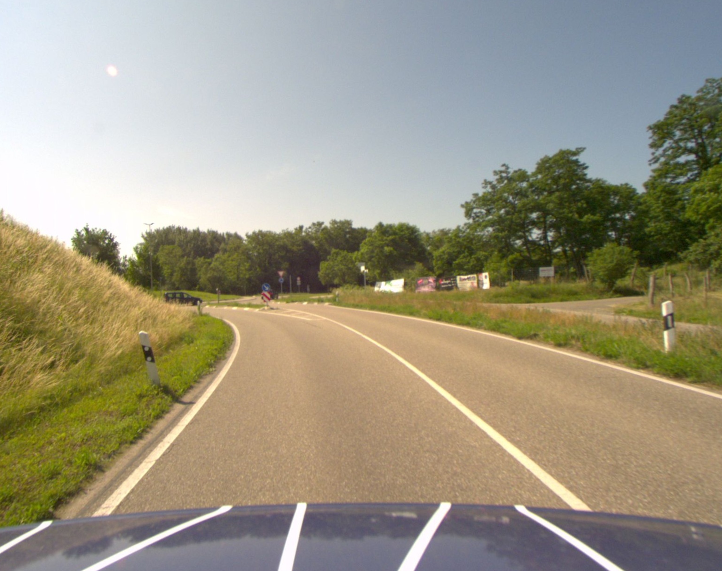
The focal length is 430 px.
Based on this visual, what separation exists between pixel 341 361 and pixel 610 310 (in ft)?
60.4

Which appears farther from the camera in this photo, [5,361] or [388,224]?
[388,224]

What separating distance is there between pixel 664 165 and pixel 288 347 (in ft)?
215

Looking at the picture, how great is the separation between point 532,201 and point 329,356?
62.0 m

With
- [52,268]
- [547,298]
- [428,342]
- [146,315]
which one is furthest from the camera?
[547,298]

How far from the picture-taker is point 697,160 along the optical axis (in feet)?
180

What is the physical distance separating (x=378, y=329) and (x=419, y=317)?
12.4ft

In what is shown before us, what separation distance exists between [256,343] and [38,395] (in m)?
7.12

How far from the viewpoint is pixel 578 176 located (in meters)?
66.3

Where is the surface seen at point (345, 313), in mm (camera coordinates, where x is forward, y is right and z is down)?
(23809, -1031, 1570)

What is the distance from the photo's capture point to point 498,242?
69559mm

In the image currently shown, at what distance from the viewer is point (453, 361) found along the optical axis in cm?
876

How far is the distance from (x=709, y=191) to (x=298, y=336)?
30078 mm

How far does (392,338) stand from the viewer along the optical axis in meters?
12.7

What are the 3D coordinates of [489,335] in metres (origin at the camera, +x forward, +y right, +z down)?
(12.38, 3.43, 1.41)

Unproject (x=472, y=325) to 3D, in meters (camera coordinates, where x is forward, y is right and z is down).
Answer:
(13.60, 3.28, 1.26)

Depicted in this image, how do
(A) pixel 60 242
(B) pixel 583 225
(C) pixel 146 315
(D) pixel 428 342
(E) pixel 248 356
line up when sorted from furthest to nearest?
(B) pixel 583 225, (A) pixel 60 242, (C) pixel 146 315, (D) pixel 428 342, (E) pixel 248 356

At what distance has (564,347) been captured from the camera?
9395 mm

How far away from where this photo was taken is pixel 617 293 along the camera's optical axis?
3036cm

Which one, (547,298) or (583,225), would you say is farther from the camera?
(583,225)

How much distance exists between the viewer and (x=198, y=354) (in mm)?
10191

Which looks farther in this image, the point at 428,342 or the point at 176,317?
the point at 176,317

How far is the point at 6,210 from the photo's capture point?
14858mm
